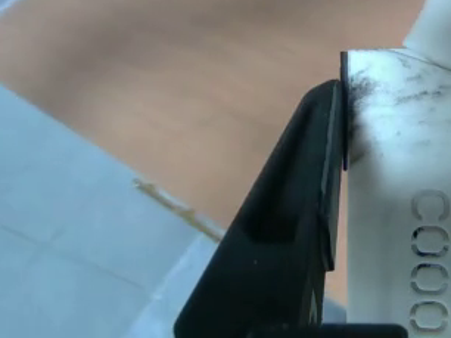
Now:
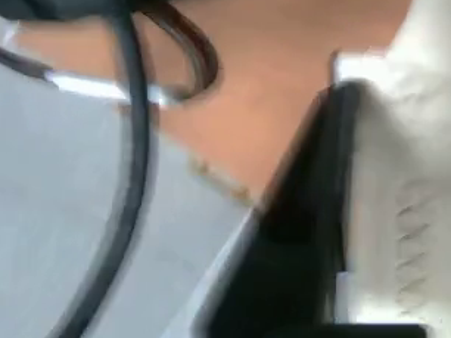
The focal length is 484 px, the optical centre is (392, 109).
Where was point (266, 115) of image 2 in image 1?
[212, 137]
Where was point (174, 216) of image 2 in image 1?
[121, 235]
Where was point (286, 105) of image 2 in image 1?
[233, 127]
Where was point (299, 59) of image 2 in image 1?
[248, 82]
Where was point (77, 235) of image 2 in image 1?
[15, 255]
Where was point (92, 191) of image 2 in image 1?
[33, 209]
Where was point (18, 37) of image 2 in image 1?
out of view
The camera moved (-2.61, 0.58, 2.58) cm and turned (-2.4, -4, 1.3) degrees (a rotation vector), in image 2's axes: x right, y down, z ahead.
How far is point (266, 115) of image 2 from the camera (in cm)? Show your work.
Same point in image 1: (212, 137)
Lens distortion: small
Corrected for the turn = (212, 137) rotated by (2.4, 4, -1.3) degrees = (250, 120)
Disparity in x = 250 - 266 = -16 px
Pixels from centre = 250 - 392 = -142 px
Depth = (focal length * move right - pixels from centre * move ahead) / disparity = (484 * (-2.61) - (-142) * 2.58) / (-16) = (-1263.24 - (-366.36)) / (-16) = -896.88 / (-16) = 56.1 cm
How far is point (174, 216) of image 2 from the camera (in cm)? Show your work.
Same point in image 1: (121, 235)
Lens distortion: small
Corrected for the turn = (121, 235) rotated by (2.4, 4, -1.3) degrees = (169, 215)
Disparity in x = 169 - 174 = -5 px, too small to triangulate
Depth ~ 113.4 cm
